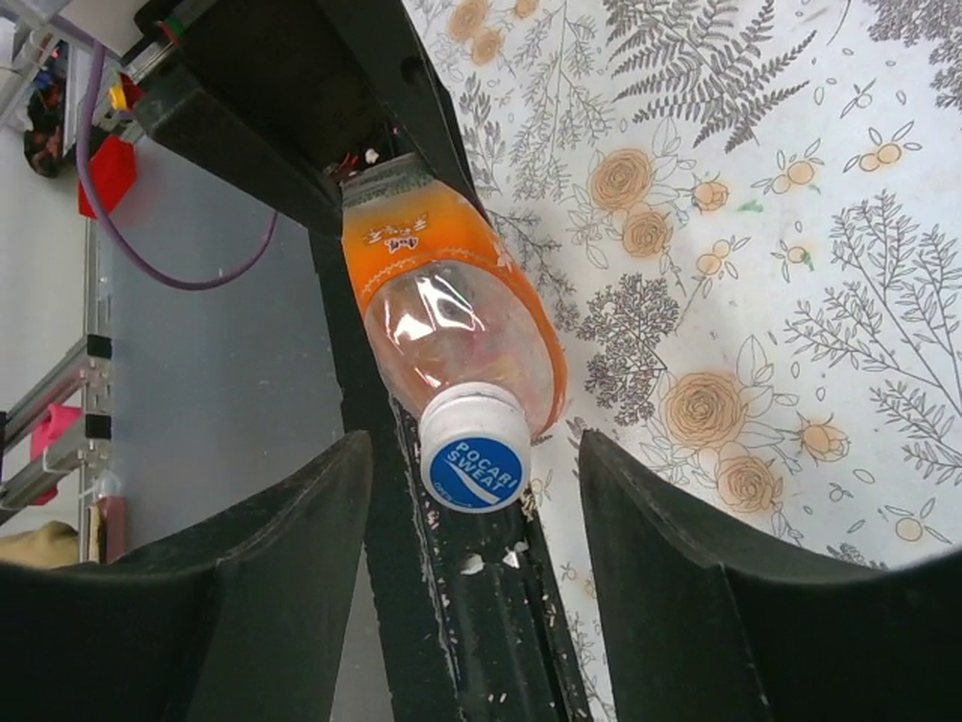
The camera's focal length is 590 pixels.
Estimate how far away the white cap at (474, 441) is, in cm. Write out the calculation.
Actual size: about 3.6 cm
Opposite edges: (474, 382), (474, 512)
Size in the image = 512 - 382 = 130 px
Distance from the camera = focal length * actual size / size in the image = 590 * 3.6 / 130 = 16.3 cm
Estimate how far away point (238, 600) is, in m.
0.068
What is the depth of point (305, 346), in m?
0.502
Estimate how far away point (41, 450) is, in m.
0.784
